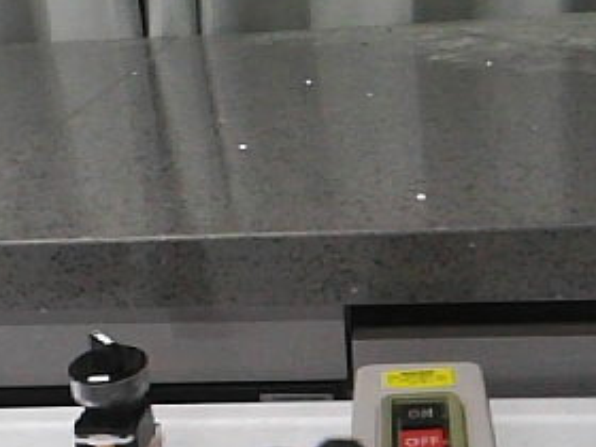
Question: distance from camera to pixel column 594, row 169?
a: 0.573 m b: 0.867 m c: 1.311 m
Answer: a

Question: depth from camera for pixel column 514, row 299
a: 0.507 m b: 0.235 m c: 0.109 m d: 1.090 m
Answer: a

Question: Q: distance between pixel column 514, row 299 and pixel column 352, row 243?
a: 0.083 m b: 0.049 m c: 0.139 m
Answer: a

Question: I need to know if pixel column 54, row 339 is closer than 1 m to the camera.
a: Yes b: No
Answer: a

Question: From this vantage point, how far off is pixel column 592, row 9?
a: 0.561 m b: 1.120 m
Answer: b

